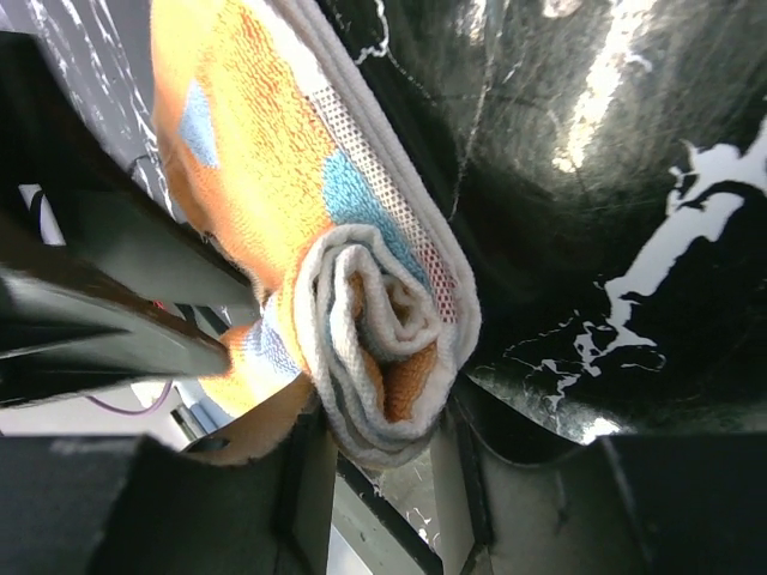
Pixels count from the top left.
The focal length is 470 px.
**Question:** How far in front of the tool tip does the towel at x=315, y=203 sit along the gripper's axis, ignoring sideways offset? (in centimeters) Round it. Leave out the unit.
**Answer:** 1

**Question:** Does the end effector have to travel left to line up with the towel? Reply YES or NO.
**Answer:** YES

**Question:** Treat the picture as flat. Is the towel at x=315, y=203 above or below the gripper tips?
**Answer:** above

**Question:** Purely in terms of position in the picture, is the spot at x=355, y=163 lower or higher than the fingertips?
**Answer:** higher

